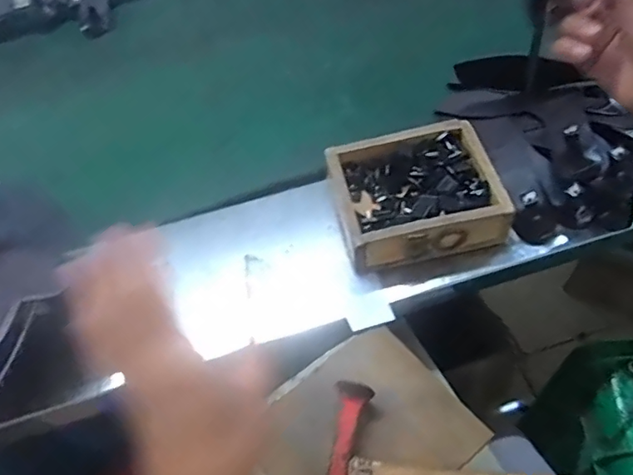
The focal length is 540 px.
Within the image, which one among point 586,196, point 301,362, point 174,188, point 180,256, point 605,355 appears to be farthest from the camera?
point 174,188

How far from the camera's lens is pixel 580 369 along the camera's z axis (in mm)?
776

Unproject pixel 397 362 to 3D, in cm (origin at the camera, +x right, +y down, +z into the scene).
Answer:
(7.9, 12.2, 52.6)

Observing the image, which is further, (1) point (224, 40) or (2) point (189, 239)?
(1) point (224, 40)

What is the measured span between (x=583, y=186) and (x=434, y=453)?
1.089ft

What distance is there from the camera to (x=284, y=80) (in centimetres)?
90.5

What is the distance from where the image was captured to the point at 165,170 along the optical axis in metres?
0.93

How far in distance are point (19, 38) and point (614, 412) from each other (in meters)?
1.19

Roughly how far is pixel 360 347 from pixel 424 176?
226 mm

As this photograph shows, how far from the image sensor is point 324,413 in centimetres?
50.6

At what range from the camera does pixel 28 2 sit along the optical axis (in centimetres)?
97.9

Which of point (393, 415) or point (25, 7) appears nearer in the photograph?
point (393, 415)

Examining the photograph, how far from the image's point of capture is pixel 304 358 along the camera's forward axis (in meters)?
0.53

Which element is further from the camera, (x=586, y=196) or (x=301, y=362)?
(x=586, y=196)

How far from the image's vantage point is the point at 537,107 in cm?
67.2

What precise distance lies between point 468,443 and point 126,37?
874mm

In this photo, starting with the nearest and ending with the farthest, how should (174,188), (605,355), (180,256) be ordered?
(180,256), (605,355), (174,188)

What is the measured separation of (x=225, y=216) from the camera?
26.62 inches

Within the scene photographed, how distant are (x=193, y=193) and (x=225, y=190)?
0.180ft

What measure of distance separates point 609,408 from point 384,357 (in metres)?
0.42

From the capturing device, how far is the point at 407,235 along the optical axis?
0.57 metres

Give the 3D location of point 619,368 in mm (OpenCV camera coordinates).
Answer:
(427, 184, 755)

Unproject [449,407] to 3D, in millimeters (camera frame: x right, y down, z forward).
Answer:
(125, 159, 505)
